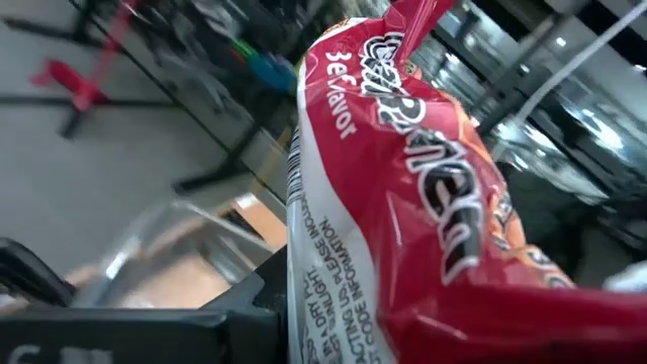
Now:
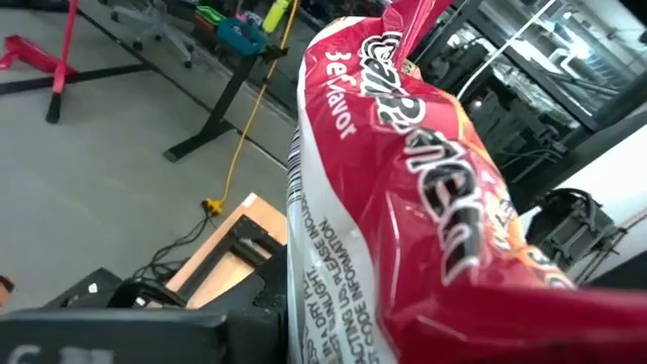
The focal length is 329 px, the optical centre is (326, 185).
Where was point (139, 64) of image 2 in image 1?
[168, 102]
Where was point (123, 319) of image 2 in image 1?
on the gripper
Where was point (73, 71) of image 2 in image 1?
[101, 95]
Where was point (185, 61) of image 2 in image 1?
[216, 107]
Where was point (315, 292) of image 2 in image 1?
moved
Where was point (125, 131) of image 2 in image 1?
[139, 158]
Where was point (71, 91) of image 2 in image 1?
[95, 115]
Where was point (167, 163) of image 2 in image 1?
[174, 195]
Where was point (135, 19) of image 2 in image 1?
[177, 66]
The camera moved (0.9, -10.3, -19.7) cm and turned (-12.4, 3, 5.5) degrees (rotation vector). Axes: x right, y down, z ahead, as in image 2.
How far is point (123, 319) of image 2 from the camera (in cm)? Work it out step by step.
Same point in image 1: it moves with the camera, so can't triangulate
Estimated depth ≈ 3.5 cm
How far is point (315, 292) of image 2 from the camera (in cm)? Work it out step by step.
Same point in image 1: it moved, so can't triangulate
Estimated depth ≈ 6.9 cm
